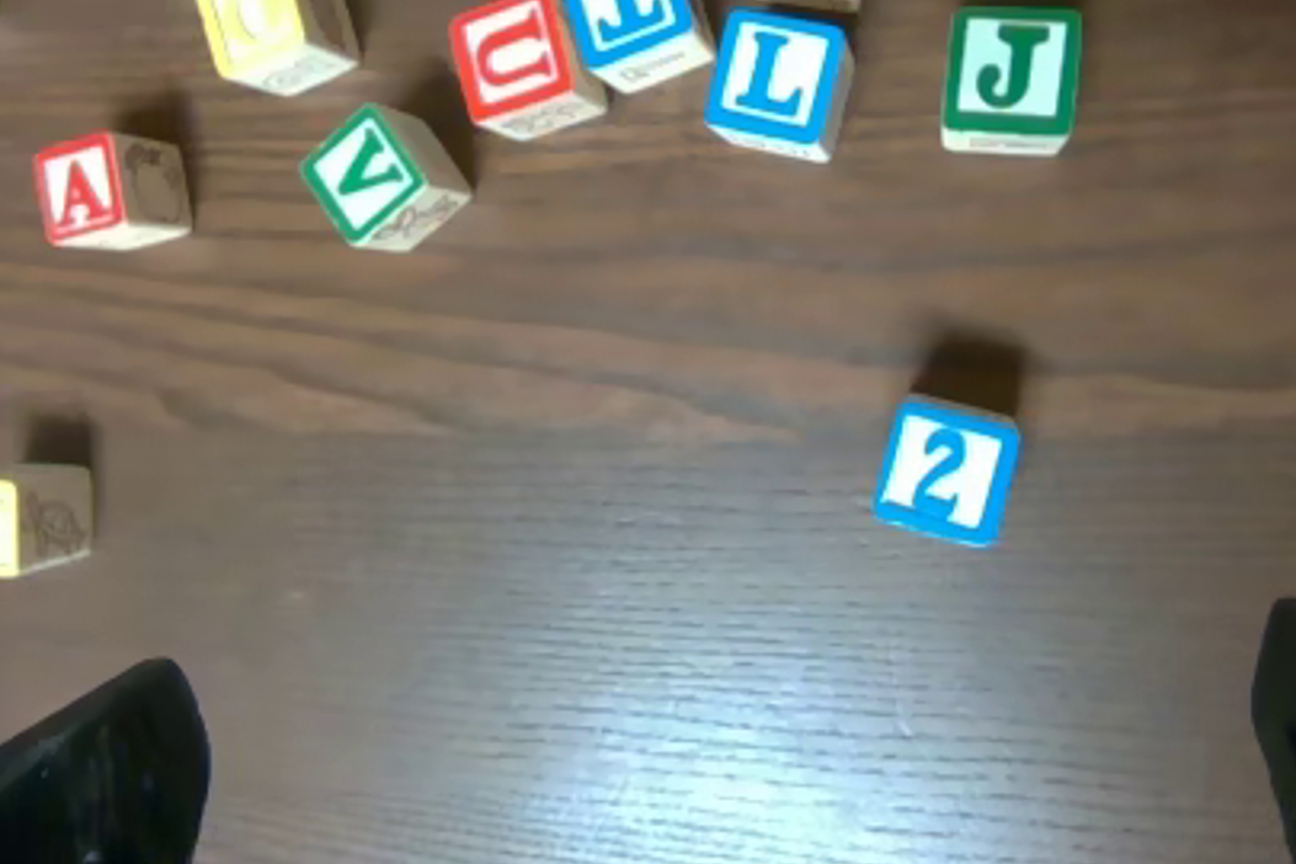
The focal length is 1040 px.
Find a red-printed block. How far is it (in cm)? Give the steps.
Position in the image: (520, 59)
Opposite edges: (461, 88), (569, 50)
Span in pixels = sqrt((569 - 461)**2 + (88 - 50)**2) = 114 px
Physical span ~ 3.2 cm
Distance = focal length * physical span / span in pixels = 1040 * 3.2 / 114 = 29.2 cm
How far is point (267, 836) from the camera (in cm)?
33.5
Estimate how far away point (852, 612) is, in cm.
28.7
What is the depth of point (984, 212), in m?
0.276
